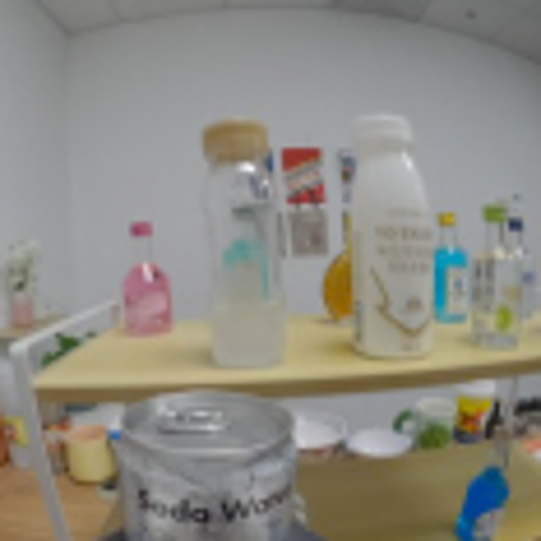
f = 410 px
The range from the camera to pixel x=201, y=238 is 202 centimeters.
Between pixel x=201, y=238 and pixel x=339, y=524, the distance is 181 centimeters.
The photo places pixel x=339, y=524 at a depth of 30 centimeters.
